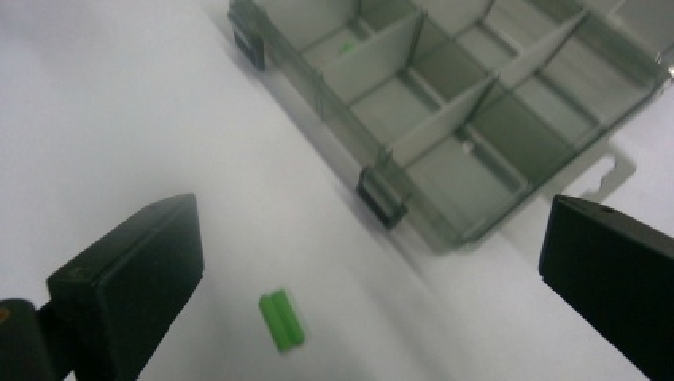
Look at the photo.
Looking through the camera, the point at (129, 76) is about 21 cm away.
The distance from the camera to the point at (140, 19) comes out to 22 cm.
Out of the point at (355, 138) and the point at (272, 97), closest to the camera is the point at (355, 138).
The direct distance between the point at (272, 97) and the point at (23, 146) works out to 14 cm.
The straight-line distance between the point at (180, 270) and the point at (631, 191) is 21 cm.
